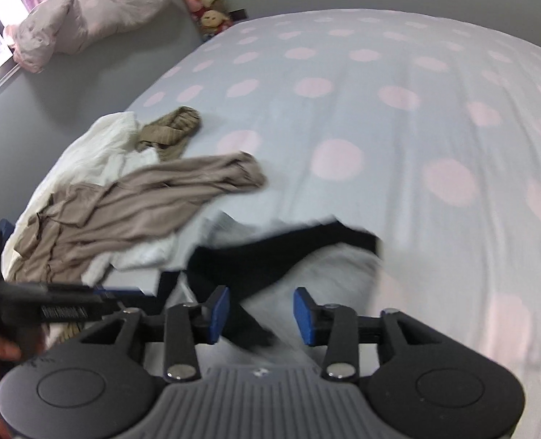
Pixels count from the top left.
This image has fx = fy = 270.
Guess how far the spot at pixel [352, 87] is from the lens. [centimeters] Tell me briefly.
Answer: Maybe 40.8 cm.
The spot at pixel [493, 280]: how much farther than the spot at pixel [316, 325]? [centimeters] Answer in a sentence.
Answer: The gap is 10.3 cm.
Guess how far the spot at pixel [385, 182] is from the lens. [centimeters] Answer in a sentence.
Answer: It's about 28.7 cm away.
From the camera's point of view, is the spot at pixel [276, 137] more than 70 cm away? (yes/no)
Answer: No
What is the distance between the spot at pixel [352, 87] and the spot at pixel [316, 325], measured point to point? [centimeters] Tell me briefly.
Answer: Close to 43.2 cm.
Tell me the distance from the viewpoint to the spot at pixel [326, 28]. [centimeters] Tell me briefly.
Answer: Depth: 63.3 cm.
